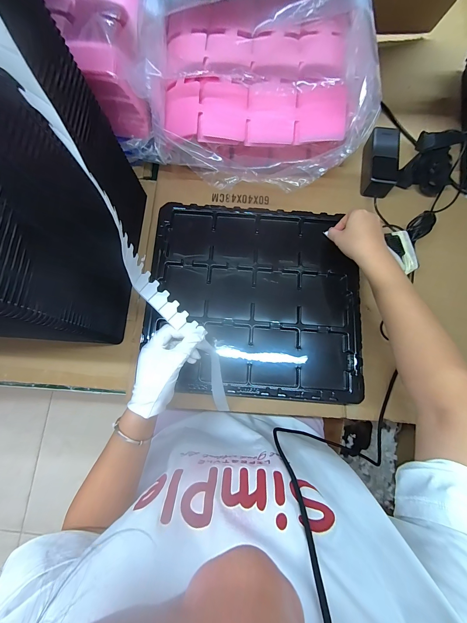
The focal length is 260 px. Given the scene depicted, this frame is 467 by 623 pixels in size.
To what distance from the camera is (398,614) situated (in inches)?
7.07

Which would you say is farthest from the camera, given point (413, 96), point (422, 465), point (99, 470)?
point (413, 96)

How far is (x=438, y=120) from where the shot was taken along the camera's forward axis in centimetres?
57.7

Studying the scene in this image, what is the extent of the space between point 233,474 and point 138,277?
26.6 centimetres

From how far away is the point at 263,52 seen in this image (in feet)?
1.45

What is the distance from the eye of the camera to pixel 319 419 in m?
0.57

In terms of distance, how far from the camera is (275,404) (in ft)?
1.51

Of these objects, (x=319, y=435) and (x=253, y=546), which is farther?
(x=319, y=435)

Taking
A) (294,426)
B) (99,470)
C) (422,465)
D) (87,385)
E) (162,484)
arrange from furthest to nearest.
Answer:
(294,426)
(87,385)
(99,470)
(162,484)
(422,465)

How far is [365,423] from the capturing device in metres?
1.01

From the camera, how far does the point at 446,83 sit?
0.58 meters

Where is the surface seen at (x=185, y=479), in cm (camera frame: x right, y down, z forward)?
(-5.4, 19.1, 29.1)

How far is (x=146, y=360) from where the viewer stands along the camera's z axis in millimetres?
365

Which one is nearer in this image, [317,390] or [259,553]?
[259,553]

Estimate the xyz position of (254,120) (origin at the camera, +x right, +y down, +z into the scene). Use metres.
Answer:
(0.036, -0.327, 0.438)

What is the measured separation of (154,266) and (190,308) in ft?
0.34

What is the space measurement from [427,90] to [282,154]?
385mm

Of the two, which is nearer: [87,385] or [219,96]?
[219,96]

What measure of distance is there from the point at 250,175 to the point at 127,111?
0.764 feet

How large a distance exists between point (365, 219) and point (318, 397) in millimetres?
290

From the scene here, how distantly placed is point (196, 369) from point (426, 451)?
0.32 metres

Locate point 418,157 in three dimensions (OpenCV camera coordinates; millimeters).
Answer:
(381, -317, 526)

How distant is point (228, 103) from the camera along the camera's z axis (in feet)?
1.43
